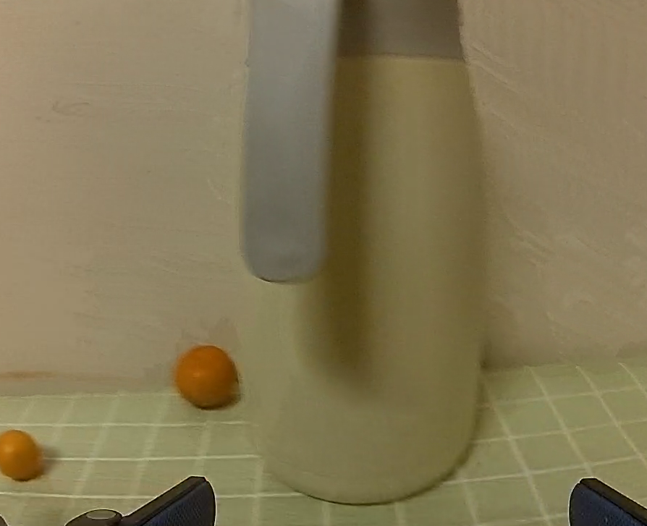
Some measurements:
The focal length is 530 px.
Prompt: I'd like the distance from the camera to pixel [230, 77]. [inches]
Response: 13.0 in

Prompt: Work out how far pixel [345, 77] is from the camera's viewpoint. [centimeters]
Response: 18.8 cm

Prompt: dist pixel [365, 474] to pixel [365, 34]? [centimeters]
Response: 20.2 cm

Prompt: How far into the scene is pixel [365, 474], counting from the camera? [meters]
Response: 0.256 m

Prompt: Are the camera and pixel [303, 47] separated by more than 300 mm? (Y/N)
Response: N

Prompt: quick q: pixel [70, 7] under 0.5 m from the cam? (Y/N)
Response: Y

